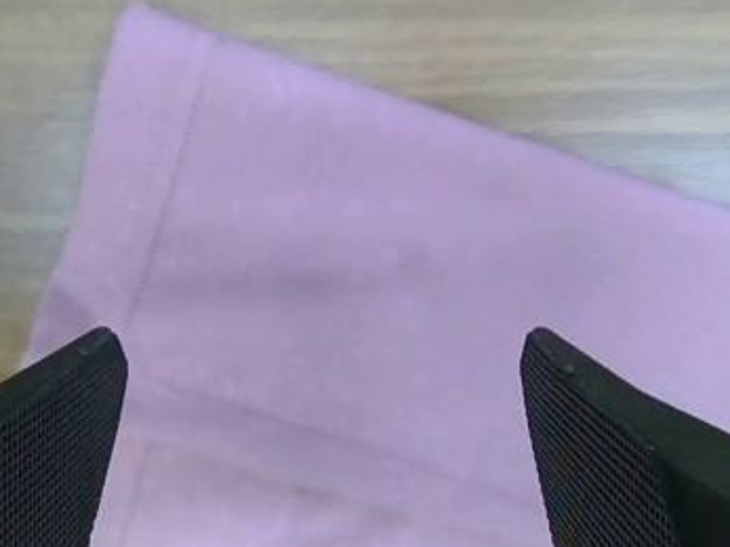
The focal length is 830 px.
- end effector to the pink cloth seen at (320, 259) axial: 63 mm
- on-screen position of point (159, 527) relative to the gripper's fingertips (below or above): below
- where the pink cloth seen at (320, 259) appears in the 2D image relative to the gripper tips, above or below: above
